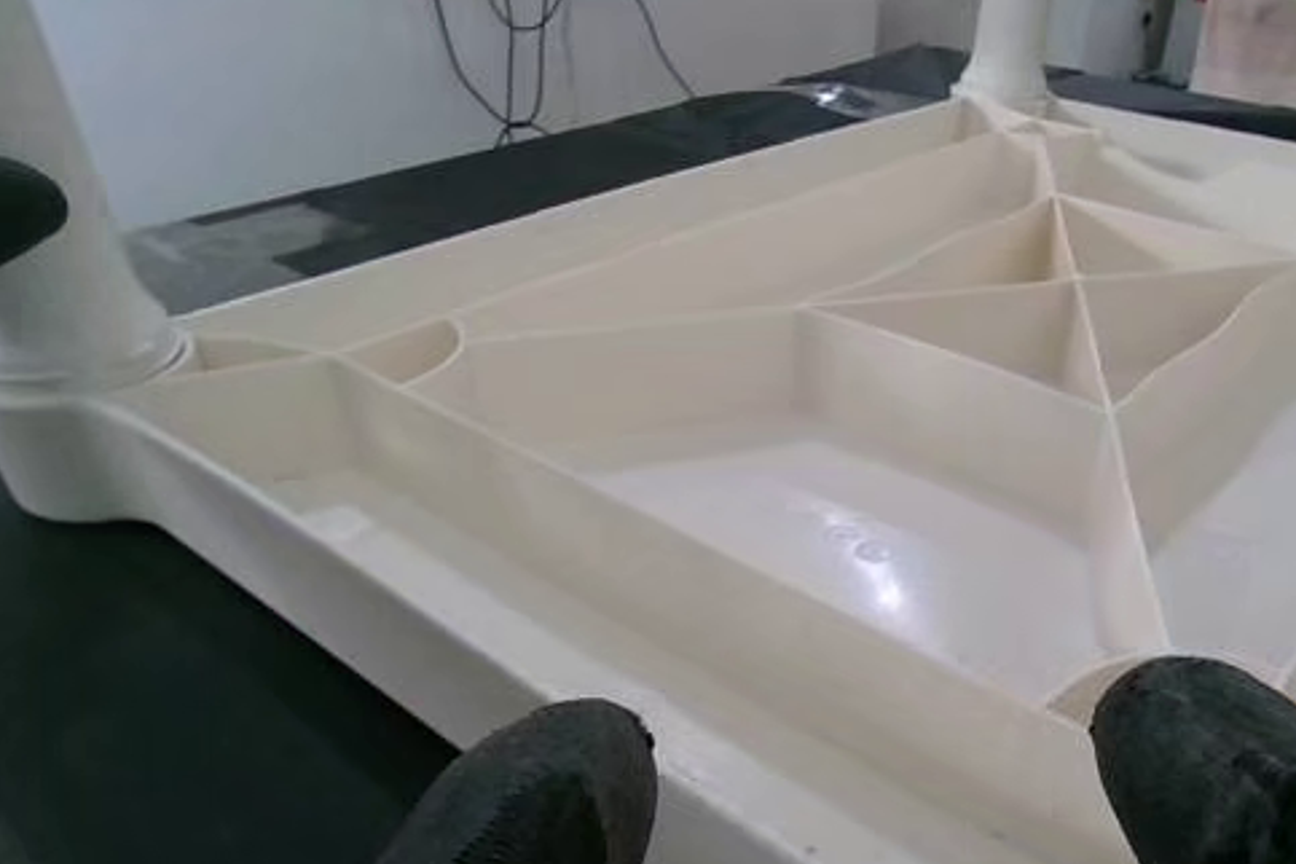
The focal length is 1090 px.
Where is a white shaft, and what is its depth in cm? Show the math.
Pixel: (1004, 68)
Endpoints: (977, 27), (1044, 33)
Size in the image = √((1044 − 977)² + (33 − 27)²) = 67 px
Actual size ≈ 3.0 cm
Distance from the camera = focal length × actual size / size in the image = 1090 × 3.0 / 67 = 48.8 cm
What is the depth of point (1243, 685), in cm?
9.1
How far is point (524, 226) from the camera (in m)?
0.29
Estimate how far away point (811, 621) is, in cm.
17.1
